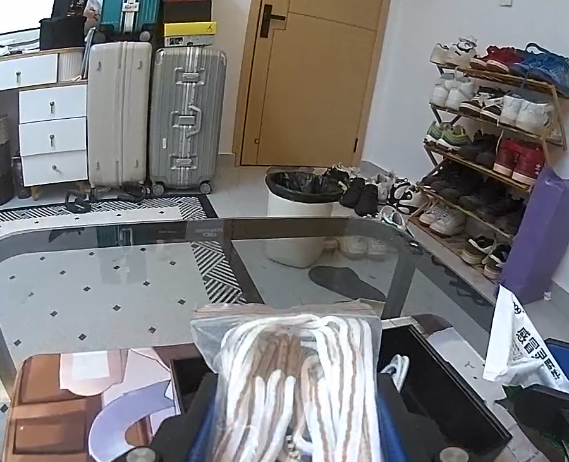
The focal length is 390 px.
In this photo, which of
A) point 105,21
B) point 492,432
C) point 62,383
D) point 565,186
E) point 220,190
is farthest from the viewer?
point 220,190

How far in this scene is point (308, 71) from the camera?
2.351m

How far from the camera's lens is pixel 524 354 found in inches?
5.15

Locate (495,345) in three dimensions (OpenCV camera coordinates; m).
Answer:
(0.082, 0.042, 0.130)

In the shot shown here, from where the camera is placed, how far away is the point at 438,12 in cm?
191.5

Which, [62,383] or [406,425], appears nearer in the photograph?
[406,425]

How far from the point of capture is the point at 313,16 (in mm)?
2187

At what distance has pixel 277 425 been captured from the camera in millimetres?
98

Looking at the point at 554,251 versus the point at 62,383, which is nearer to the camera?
the point at 62,383

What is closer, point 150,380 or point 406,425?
point 406,425

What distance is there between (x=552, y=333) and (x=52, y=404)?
152.9 centimetres

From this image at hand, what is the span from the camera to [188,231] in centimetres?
56.9

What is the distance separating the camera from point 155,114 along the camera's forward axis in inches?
66.94

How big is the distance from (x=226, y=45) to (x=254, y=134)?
61.0 cm

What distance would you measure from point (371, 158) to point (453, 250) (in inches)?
45.42

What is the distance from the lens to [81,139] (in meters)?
1.622

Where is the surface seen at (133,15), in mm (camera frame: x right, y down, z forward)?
(-688, -1005, 1487)

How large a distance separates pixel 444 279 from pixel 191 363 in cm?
42.4

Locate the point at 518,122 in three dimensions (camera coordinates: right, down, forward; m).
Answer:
(0.892, -0.452, 1.271)

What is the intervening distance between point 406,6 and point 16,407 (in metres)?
2.703

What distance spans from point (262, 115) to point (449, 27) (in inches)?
49.99

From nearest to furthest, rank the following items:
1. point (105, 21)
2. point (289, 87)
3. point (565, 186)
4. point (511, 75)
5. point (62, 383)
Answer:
1. point (62, 383)
2. point (565, 186)
3. point (511, 75)
4. point (105, 21)
5. point (289, 87)

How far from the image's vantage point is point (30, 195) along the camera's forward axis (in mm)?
1673
